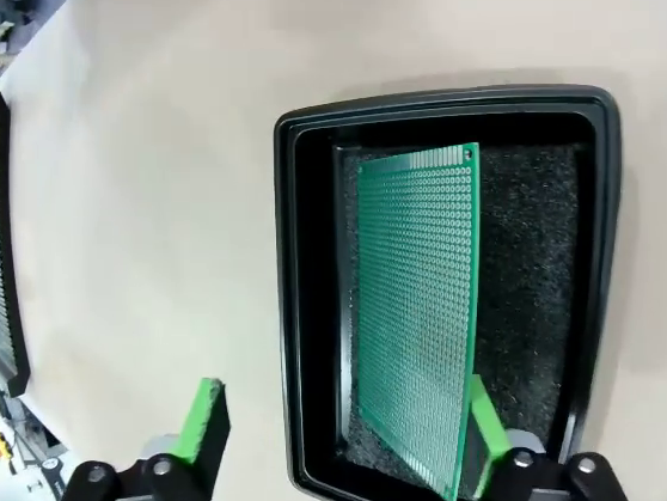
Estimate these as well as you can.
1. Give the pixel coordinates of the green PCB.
(418, 319)
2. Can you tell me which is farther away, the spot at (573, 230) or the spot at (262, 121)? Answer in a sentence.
In terms of distance to the camera, between the spot at (573, 230) and the spot at (262, 121) the larger belongs to the spot at (262, 121).
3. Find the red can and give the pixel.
The camera can't see the red can from here.
